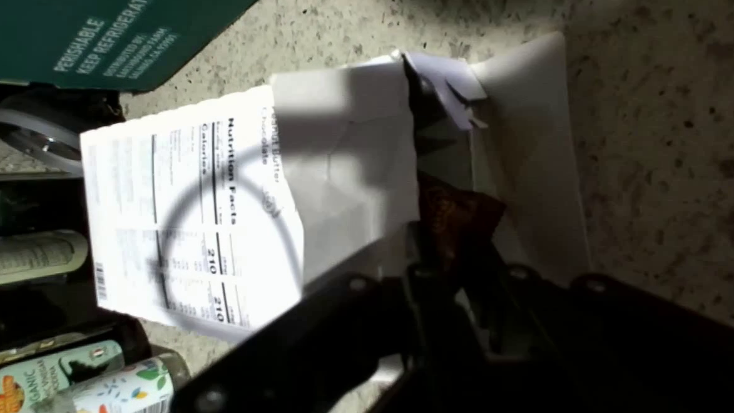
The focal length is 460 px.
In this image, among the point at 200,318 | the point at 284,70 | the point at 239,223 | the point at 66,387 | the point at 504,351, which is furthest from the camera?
the point at 66,387

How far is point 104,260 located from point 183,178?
0.366ft

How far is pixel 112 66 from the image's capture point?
0.979 ft

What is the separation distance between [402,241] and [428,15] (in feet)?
0.378

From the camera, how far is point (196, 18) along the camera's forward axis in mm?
275

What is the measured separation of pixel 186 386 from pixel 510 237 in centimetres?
14.3

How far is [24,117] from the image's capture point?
0.331 metres

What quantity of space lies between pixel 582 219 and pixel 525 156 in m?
0.032

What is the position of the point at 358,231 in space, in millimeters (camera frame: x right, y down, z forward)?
(-3, 8, 158)

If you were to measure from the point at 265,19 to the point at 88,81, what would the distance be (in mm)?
132

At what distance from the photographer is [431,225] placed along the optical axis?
15.8 centimetres

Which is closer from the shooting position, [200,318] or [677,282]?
[677,282]

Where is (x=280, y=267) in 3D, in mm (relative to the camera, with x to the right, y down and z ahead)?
(-37, 26, 193)

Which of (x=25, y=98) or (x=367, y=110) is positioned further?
(x=25, y=98)

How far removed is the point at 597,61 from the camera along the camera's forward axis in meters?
0.170

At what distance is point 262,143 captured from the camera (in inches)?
7.53

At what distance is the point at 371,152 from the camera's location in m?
0.153

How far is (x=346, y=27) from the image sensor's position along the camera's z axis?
0.790 feet

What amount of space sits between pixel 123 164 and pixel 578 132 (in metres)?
0.235

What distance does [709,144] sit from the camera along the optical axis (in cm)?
15.3

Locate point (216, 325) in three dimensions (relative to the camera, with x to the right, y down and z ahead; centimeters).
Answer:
(-7.4, 5.8, 22.6)

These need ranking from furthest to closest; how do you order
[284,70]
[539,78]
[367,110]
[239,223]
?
[284,70] > [239,223] > [539,78] > [367,110]

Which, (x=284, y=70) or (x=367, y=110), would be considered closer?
(x=367, y=110)
